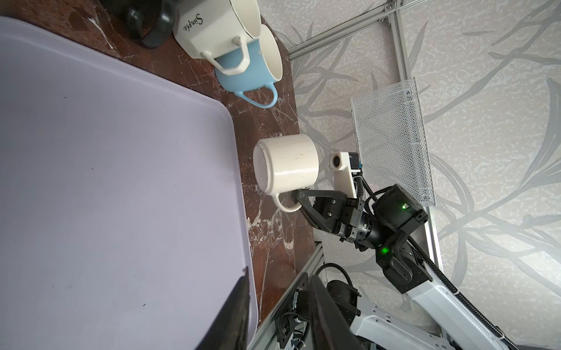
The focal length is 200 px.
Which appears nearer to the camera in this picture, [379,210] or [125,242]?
[125,242]

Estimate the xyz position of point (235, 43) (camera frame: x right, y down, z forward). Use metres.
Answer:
(-0.059, -0.165, 0.266)

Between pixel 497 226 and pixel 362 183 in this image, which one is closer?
pixel 362 183

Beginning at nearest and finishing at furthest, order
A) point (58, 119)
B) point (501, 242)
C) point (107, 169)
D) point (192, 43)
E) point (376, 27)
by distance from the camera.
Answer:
point (58, 119) → point (107, 169) → point (192, 43) → point (501, 242) → point (376, 27)

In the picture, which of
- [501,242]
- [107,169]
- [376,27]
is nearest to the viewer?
[107,169]

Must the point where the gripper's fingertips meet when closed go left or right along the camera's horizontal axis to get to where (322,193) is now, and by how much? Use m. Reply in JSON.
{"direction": "right", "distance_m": 0.071}

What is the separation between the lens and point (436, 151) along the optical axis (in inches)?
24.87

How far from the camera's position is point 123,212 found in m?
0.197

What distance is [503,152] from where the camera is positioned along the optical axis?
56.5 cm

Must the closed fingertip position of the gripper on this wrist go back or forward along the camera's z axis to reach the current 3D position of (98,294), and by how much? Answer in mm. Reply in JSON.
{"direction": "forward", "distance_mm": 77}

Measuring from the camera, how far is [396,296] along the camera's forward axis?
0.689 meters

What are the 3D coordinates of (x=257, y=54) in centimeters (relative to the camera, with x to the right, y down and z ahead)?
(-3.4, -17.3, 30.3)

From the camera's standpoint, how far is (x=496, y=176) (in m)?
0.573

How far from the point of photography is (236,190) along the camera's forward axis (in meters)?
0.356

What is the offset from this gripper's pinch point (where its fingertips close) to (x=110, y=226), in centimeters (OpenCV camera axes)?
(-16.0, -0.4, 9.1)

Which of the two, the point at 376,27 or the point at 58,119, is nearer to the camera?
the point at 58,119

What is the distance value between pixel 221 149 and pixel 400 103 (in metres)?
0.606

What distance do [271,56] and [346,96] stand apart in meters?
0.471

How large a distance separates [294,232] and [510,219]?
2.036ft

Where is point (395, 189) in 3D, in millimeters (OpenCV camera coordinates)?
(205, 25, 346)

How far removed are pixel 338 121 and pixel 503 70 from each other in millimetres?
468

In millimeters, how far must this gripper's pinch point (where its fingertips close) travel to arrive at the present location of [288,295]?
445

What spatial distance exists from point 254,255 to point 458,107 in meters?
0.725

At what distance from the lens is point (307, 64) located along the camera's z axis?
805 millimetres

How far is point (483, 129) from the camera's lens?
22.94 inches

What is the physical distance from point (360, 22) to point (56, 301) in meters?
0.922

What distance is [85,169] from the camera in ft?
0.577
